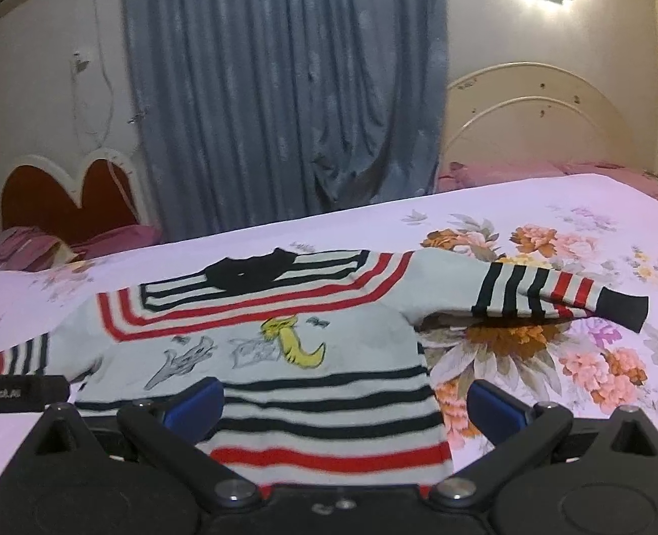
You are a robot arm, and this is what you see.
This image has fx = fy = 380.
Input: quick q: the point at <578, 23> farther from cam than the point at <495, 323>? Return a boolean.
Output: true
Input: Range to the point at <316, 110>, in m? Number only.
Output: 1.6
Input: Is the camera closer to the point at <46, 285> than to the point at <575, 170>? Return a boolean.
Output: true
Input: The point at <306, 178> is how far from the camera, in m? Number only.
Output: 1.7
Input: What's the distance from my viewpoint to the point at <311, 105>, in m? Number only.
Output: 1.6
